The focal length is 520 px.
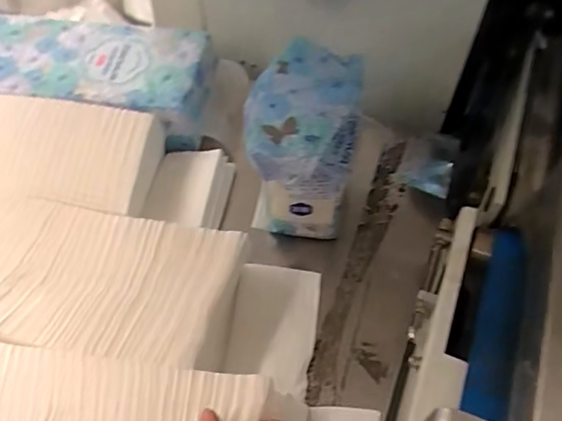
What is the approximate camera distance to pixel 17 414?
0.426 meters

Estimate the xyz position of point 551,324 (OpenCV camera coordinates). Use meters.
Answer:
(0.179, 0.076, 0.341)

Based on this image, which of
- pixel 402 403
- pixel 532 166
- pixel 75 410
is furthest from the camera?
pixel 532 166

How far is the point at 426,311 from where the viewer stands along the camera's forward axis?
52.2cm

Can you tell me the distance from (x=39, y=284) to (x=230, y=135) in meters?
0.285

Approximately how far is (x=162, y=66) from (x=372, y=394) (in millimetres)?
485

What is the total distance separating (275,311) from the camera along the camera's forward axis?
1.841ft

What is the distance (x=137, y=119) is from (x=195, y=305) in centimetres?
27.4

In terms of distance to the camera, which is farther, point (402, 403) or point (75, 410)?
point (402, 403)

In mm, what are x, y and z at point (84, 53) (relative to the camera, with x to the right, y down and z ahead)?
(-274, -219, 718)

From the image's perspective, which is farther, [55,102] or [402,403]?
[55,102]

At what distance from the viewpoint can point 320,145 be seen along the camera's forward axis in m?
0.490

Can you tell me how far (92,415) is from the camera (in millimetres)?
427

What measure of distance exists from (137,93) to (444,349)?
1.540ft

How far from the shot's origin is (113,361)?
45.6cm

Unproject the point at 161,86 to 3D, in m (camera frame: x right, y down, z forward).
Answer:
(-0.154, -0.160, 0.662)

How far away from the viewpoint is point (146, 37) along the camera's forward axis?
68.6 centimetres

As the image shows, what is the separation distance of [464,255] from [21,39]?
2.114ft

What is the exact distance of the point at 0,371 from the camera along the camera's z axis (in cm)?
45.2

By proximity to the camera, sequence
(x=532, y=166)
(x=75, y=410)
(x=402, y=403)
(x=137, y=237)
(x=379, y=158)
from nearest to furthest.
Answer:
(x=75, y=410)
(x=402, y=403)
(x=137, y=237)
(x=532, y=166)
(x=379, y=158)

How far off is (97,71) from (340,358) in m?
0.473

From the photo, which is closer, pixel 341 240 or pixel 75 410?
pixel 75 410

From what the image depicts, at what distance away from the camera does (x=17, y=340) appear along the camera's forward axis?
0.471 metres
